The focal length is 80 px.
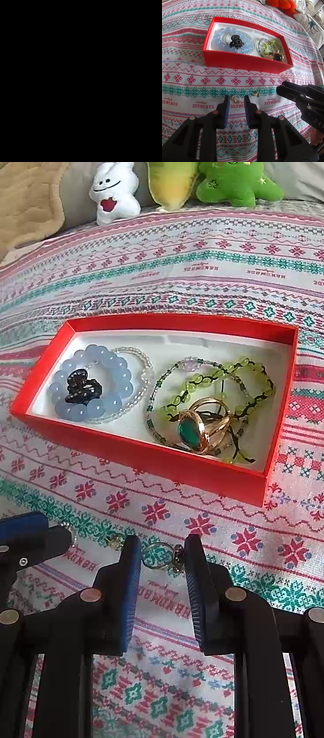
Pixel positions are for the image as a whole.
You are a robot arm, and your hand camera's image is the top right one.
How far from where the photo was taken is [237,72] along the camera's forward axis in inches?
6.00

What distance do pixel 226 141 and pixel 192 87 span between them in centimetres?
11.5

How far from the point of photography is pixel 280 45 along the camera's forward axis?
16.3 cm

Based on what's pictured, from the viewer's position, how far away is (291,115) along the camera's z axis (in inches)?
6.50

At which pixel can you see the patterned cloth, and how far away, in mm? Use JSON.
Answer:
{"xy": [177, 77], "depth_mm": 101}

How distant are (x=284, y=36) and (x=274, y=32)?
17.2 cm

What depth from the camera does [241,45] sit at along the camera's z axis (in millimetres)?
115

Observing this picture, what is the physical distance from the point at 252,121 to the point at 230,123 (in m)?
0.068

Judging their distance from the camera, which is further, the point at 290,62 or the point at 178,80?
the point at 290,62

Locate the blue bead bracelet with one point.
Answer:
(219, 37)

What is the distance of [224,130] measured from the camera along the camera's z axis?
0.113 meters

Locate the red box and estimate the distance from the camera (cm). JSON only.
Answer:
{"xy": [245, 62], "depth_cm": 12.7}

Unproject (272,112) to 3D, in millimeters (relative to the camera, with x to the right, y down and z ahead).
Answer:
(66, 67, 149)

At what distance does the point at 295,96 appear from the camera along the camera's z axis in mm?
96

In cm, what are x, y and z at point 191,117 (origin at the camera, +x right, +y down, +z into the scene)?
(-5.4, 3.9, 6.1)

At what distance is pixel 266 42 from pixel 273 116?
16.4cm

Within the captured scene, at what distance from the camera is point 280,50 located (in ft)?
0.528

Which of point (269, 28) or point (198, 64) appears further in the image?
point (269, 28)

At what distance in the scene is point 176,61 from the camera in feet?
0.332

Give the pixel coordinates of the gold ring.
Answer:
(277, 57)
